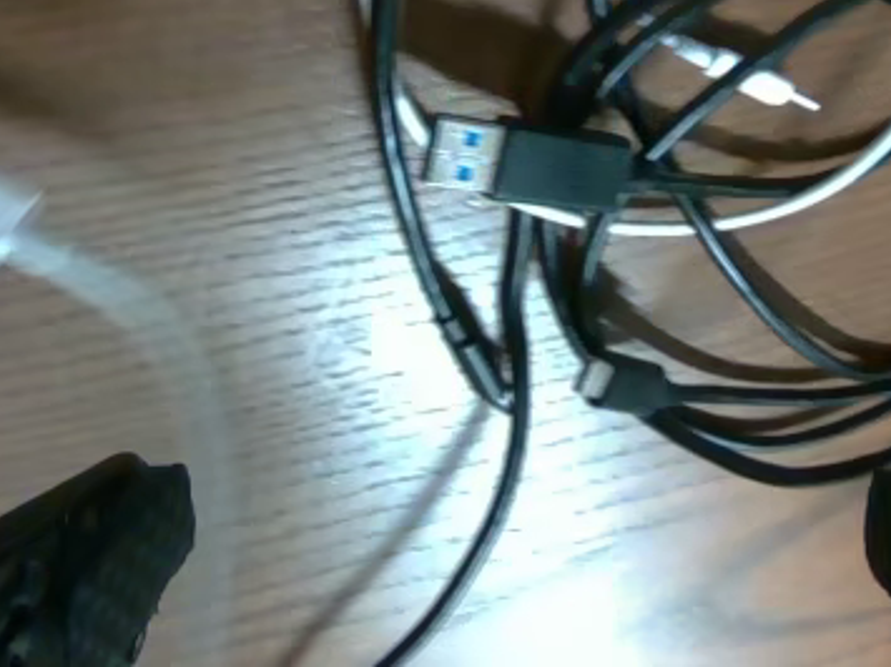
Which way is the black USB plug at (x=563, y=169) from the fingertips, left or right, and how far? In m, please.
right: 0.005 meters
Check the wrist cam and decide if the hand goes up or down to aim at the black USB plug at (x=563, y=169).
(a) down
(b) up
(b)
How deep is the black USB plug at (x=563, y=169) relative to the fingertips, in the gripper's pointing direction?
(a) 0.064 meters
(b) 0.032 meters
(a)
